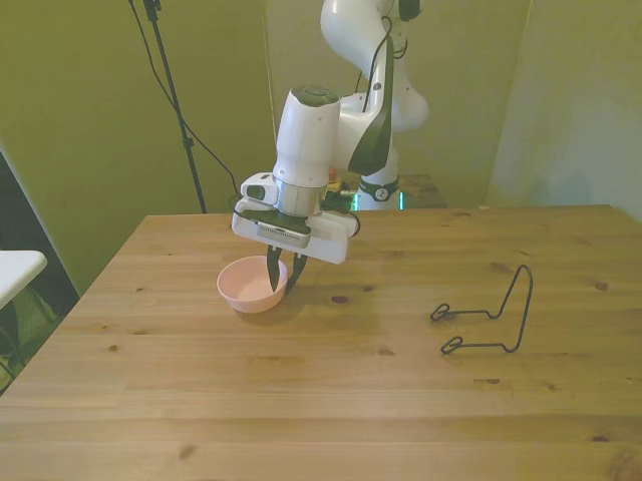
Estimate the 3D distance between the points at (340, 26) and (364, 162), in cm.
24.5
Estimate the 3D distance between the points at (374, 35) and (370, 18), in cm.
3.0
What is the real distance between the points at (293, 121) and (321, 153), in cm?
5.8
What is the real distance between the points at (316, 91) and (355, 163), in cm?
13.2
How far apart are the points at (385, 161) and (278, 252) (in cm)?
23.1
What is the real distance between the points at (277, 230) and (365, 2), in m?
0.410
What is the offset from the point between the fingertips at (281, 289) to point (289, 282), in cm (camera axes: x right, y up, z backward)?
1.6, 1.5, 2.5
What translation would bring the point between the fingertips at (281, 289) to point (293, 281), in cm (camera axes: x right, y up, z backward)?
2.4, 1.7, 2.8
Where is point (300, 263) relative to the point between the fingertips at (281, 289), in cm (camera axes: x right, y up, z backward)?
3.7, 5.0, 4.7
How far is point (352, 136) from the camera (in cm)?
61.7
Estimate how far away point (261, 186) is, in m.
0.605
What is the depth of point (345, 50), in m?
0.701
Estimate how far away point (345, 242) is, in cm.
62.4
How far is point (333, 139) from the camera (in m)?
0.565
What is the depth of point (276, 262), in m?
0.681
